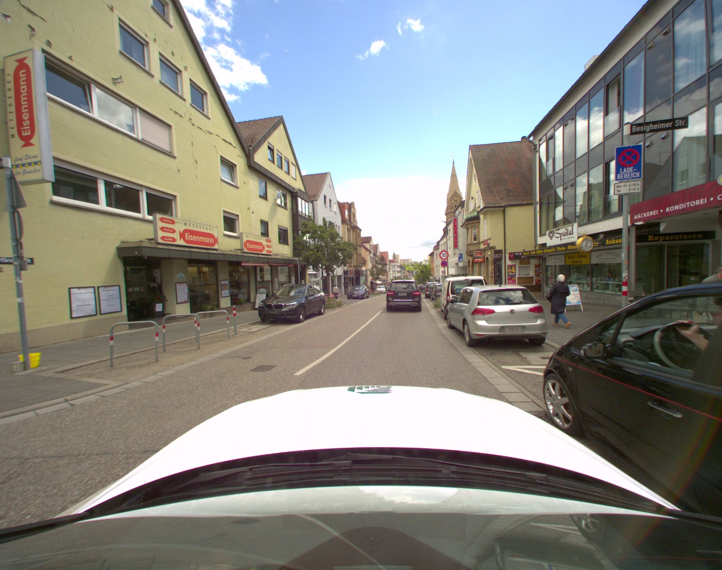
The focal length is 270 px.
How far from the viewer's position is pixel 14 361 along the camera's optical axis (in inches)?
220

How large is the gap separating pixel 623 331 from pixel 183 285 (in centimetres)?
1360

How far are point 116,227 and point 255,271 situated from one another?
8.08 meters

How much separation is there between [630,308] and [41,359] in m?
9.42

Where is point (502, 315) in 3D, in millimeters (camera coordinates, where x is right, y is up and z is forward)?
(3005, -697, 5970)

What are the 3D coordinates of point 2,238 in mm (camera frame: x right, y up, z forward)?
(-8704, 1057, 6471)

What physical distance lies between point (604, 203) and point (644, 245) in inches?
96.0

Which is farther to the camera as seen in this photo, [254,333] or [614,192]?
[254,333]

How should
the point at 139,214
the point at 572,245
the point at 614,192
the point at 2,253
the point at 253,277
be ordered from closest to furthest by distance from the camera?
1. the point at 614,192
2. the point at 2,253
3. the point at 139,214
4. the point at 572,245
5. the point at 253,277

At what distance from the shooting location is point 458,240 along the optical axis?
1345 inches

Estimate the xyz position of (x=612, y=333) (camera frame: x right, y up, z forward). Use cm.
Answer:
(196, -39, 215)

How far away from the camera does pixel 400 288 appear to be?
14.0 m

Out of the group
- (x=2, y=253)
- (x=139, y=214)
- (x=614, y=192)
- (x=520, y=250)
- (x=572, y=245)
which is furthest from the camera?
(x=520, y=250)

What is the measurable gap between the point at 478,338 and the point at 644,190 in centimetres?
414

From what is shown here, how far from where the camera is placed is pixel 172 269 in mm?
11065

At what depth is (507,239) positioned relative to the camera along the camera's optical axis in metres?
21.8

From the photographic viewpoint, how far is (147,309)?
11.6 meters

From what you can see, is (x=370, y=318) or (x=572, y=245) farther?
(x=572, y=245)

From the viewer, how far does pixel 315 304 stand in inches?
528

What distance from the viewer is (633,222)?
10.1 m

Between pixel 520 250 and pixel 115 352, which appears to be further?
pixel 520 250

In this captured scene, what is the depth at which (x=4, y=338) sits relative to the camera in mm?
6452

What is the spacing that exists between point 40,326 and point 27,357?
163 cm
